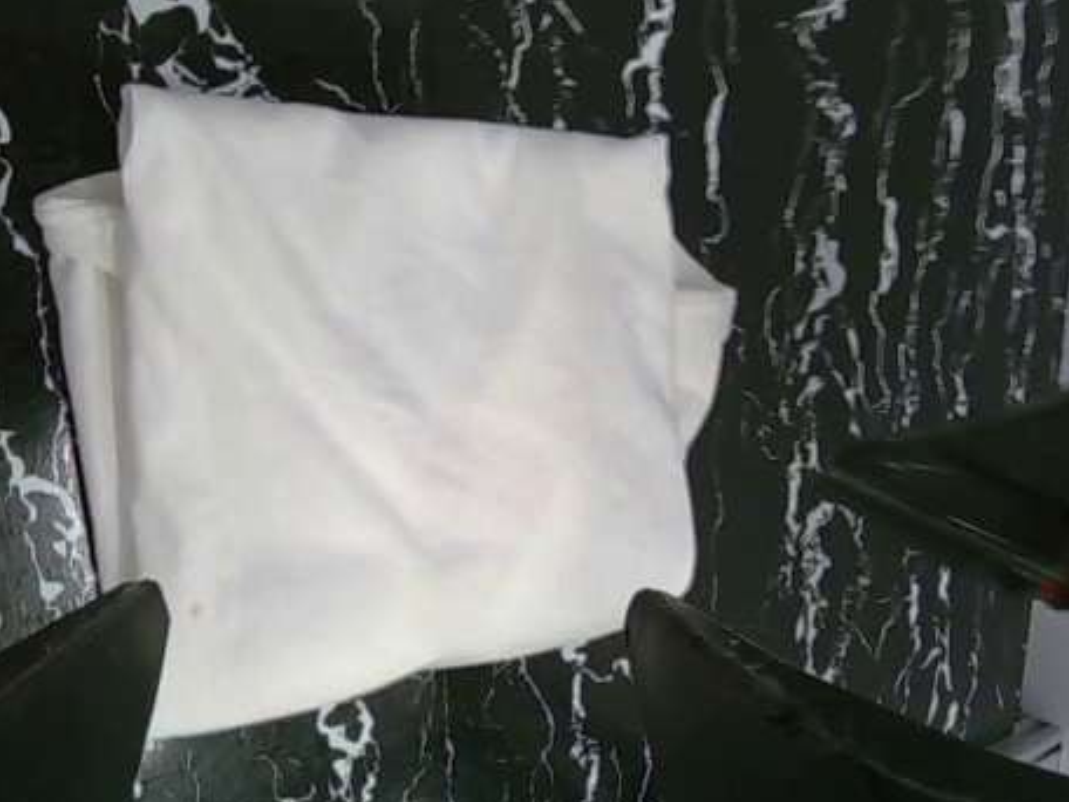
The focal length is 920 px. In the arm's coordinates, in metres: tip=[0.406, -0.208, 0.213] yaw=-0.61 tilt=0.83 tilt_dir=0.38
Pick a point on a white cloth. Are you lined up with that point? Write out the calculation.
White cloth: pixel (395, 362)
Spot straight below the gripper: (114, 445)
Gap right in the image ~ 0.096 m
Gap up in the image ~ 0.027 m
Image right, in the arm's axes = (cos(yaw), sin(yaw)) = (cos(-0.61), sin(-0.61)) = (0.820, -0.573)
Image up, in the arm's axes = (-sin(yaw), cos(yaw)) = (0.573, 0.820)
Move = gap right * image right + gap up * image up = 0.096 * (0.820, -0.573) + 0.027 * (0.573, 0.820) = (0.094, -0.033) m
Target = tip + move = (0.406, -0.208) + (0.094, -0.033) = (0.500, -0.241) m
Distance to move = sqrt(0.094**2 + (-0.033)**2) = 0.100 m
Lined up (within 0.02 m)? 0.100 >= 0.02, so no
